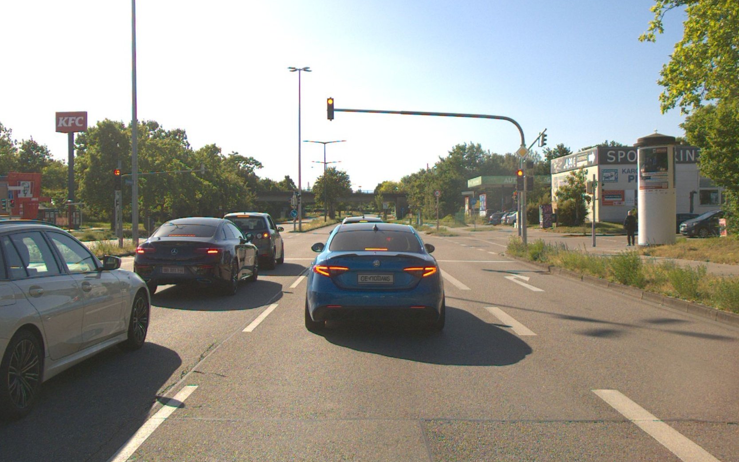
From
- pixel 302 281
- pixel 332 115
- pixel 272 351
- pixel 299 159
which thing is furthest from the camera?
pixel 299 159

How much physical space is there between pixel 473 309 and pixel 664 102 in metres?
10.7

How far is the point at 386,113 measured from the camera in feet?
96.0

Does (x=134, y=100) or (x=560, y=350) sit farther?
(x=134, y=100)

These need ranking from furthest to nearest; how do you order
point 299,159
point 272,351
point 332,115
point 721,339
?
point 299,159 > point 332,115 > point 721,339 > point 272,351

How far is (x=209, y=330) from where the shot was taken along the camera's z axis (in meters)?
9.76

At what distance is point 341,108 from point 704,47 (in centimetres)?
1482

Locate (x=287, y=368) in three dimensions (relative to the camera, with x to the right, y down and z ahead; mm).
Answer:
(-847, 1347, 7418)

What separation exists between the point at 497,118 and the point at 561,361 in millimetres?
22270

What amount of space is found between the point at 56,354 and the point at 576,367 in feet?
16.4

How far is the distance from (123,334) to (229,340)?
4.89ft

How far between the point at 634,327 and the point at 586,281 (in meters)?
7.74

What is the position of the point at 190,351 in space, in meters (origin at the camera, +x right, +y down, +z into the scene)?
(-2.04, 1.30, 8.22)

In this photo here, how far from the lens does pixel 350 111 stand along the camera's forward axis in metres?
29.1

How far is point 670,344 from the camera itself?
8.94m

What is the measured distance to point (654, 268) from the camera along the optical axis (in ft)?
56.3

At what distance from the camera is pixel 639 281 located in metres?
15.0

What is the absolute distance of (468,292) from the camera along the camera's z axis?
48.0 ft

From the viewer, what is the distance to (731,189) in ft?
68.3

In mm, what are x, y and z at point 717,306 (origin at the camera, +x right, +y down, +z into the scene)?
(5675, 1170, 11613)

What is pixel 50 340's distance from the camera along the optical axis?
19.4 ft

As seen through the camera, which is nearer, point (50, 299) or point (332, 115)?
point (50, 299)
